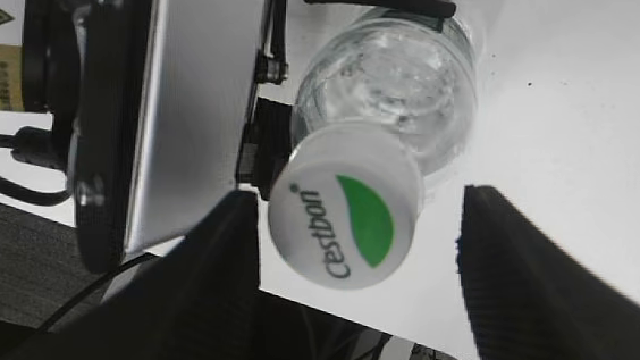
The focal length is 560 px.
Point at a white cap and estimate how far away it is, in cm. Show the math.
Location: (344, 210)
Edge pixels: (324, 284), (366, 123)
Size in the image = √((366 - 324)² + (284 - 123)²) = 166 px
True size ≈ 3.5 cm
Depth = focal length × true size / size in the image = 560 × 3.5 / 166 = 11.8 cm
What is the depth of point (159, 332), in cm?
7.0
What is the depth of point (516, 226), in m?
0.098
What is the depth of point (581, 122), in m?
0.272
